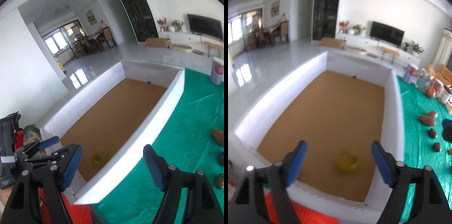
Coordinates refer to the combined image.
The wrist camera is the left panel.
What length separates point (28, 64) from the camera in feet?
4.010

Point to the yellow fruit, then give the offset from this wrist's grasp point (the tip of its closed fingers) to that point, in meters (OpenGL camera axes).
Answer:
(98, 157), offset (-0.040, -0.087, -0.158)

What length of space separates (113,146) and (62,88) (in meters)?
1.979

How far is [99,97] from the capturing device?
452 millimetres

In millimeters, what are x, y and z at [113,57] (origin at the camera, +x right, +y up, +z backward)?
(32, 1579, -2779)

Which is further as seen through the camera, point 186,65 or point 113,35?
point 113,35

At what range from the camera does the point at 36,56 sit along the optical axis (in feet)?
4.144

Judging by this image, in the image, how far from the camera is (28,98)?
147.2 centimetres

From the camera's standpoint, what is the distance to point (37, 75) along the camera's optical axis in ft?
4.679

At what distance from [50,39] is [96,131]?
5.238 meters

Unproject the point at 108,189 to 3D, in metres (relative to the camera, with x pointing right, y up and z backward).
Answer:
(-0.009, -0.171, -0.191)

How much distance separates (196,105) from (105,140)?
33.4 centimetres

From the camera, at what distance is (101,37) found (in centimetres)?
337.6

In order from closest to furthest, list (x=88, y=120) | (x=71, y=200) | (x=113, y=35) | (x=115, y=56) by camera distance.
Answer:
(x=71, y=200)
(x=88, y=120)
(x=115, y=56)
(x=113, y=35)

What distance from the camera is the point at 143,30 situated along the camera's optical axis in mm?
2326

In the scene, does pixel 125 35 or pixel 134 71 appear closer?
pixel 134 71

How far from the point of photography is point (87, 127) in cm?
38.4

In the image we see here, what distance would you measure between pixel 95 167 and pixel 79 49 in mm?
5115
